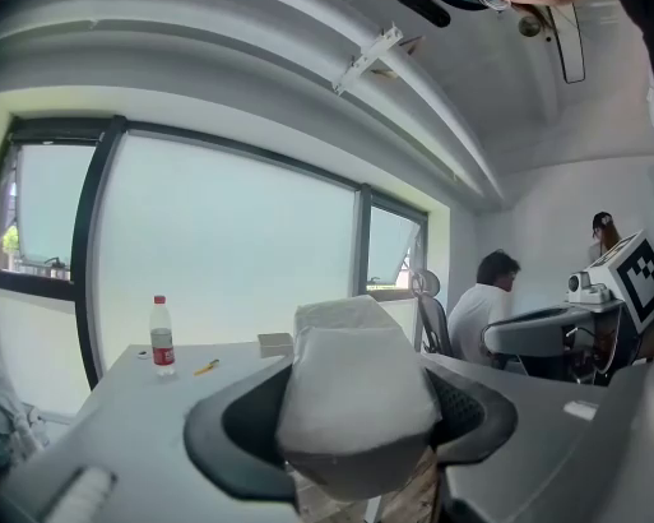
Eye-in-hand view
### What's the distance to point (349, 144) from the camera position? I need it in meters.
1.02m

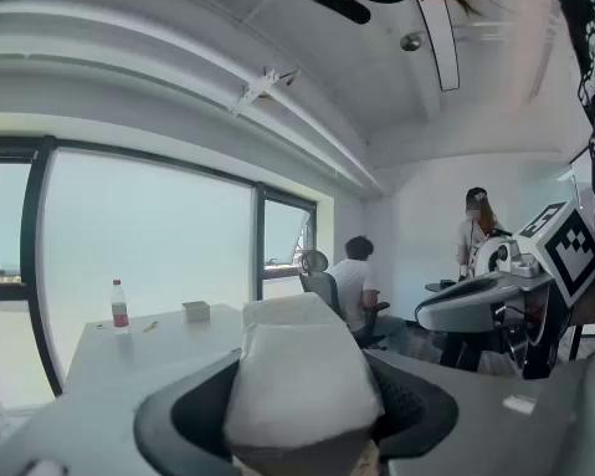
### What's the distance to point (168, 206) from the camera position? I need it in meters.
1.21m

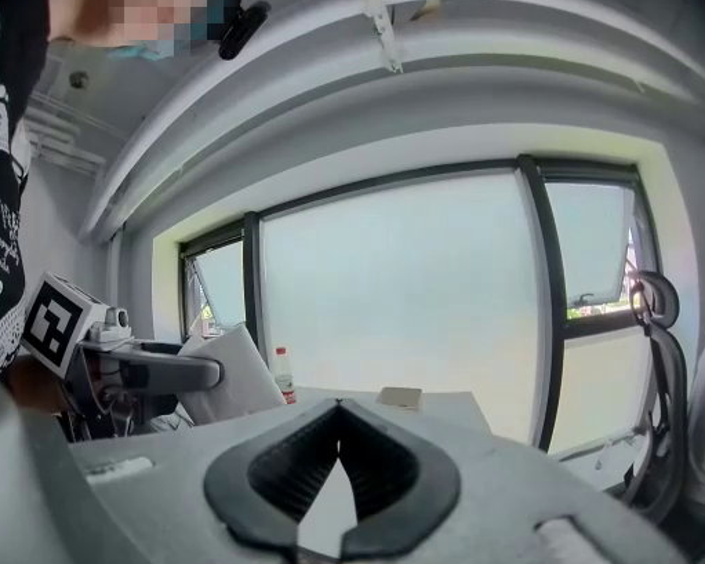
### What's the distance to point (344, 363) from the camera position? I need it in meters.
1.13m

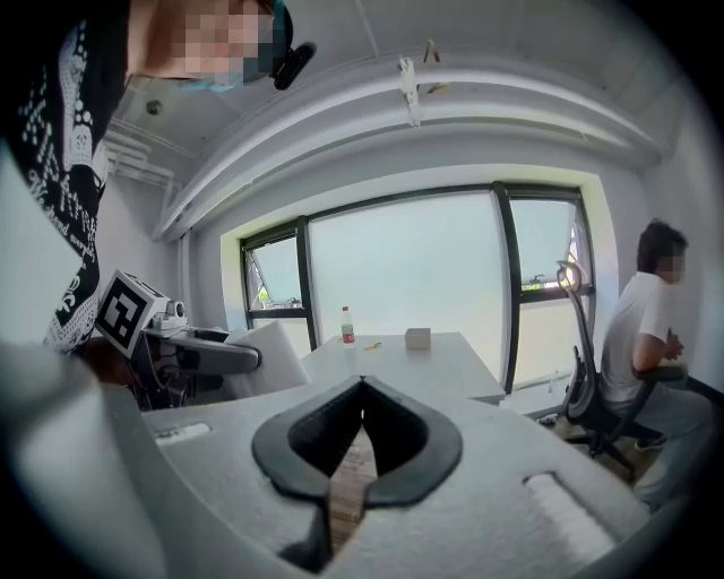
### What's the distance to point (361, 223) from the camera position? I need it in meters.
1.38m

